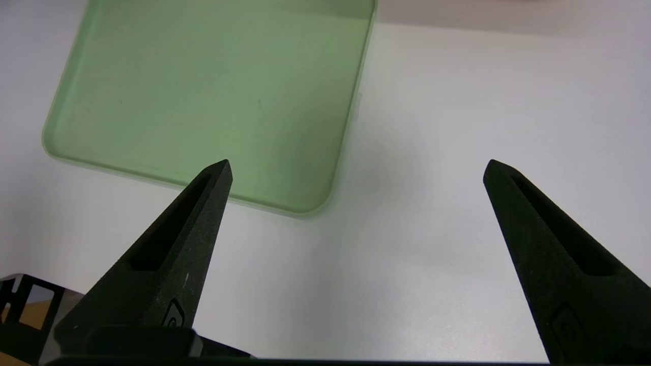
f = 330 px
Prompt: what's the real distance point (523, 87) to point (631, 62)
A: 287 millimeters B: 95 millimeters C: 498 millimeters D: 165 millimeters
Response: B

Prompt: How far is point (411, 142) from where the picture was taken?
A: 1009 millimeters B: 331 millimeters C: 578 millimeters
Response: B

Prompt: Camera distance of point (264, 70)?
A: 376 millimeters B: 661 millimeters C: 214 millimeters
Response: A

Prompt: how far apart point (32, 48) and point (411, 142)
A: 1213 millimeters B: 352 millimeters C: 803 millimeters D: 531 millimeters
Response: D

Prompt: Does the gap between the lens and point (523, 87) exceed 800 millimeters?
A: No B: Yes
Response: A

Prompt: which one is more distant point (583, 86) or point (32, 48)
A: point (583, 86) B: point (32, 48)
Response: B

